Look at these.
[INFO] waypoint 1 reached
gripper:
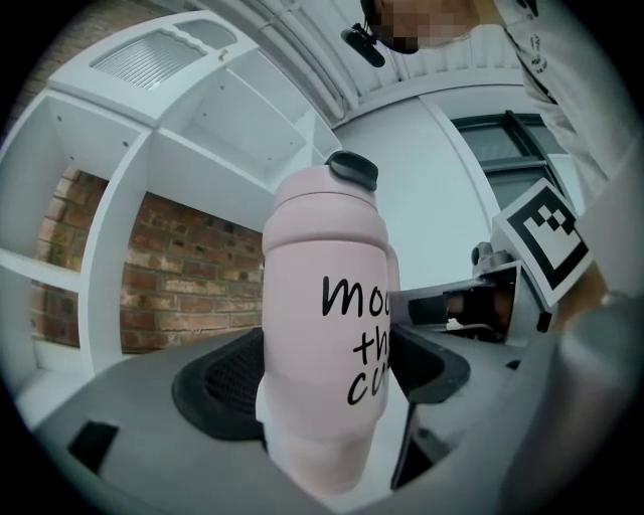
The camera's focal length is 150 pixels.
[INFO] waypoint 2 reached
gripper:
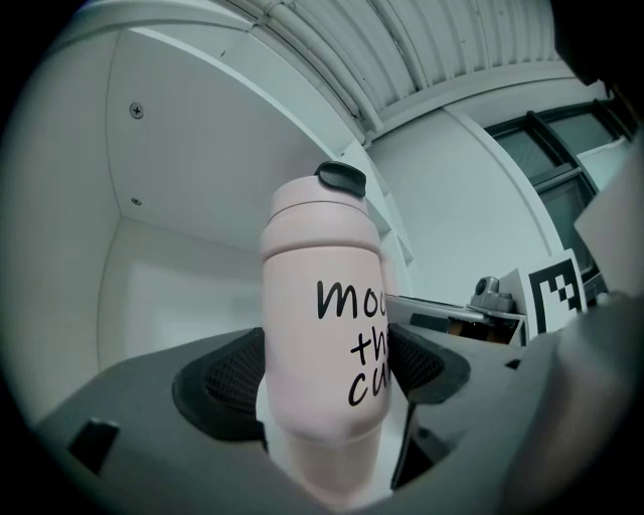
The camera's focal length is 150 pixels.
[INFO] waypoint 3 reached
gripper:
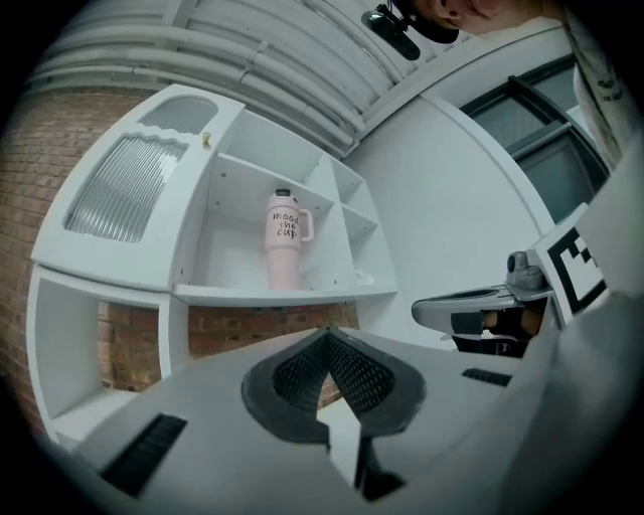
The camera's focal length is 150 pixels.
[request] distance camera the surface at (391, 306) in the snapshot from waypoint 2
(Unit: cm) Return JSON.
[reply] {"result_cm": 12}
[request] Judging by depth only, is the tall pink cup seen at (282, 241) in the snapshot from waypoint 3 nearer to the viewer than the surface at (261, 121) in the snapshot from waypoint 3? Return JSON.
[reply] {"result": true}
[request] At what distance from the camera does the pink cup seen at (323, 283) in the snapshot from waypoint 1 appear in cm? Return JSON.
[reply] {"result_cm": 7}
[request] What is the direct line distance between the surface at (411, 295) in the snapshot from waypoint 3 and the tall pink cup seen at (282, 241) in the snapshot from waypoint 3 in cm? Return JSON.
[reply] {"result_cm": 82}
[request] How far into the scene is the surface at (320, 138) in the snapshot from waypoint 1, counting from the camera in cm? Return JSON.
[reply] {"result_cm": 75}
